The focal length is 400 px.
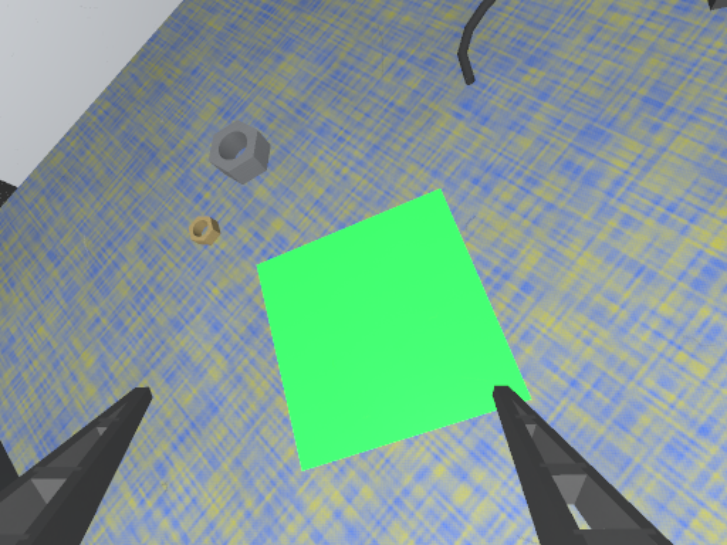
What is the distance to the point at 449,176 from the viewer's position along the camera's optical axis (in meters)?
0.179

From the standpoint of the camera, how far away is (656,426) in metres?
0.134

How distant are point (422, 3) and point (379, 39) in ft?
0.093

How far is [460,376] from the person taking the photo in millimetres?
149

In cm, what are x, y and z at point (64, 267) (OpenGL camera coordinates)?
(-17.0, 0.3, -22.9)

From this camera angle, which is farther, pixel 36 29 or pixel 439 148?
pixel 36 29

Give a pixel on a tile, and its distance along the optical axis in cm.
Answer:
[384,332], 16.2 cm

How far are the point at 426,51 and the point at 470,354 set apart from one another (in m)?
0.149

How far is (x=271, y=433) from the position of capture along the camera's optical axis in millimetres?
169

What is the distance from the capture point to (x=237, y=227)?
0.666ft

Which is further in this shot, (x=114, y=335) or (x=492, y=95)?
(x=114, y=335)

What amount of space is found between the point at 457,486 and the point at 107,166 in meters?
0.254

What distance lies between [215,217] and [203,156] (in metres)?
0.040

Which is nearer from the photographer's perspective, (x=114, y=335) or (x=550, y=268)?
(x=550, y=268)

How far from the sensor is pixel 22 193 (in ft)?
0.843

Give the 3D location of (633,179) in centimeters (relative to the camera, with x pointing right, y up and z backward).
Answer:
(10.5, 3.6, -15.7)

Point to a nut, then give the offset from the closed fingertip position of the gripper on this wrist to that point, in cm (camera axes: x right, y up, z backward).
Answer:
(200, 227), offset (-7.1, 6.0, -8.1)

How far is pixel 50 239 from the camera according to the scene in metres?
0.238

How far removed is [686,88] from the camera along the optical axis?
0.528 feet
